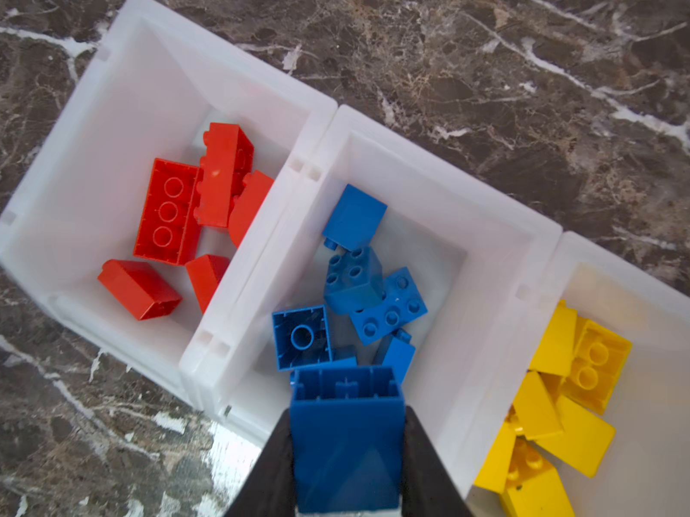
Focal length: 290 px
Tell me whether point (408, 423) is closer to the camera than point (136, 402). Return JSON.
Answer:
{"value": true}
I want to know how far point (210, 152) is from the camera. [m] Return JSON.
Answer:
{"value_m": 0.188}
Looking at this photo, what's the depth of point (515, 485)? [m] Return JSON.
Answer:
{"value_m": 0.171}
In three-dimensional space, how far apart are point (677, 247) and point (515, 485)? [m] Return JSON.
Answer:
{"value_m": 0.200}
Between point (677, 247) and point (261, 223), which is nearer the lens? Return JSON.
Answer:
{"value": "point (261, 223)"}
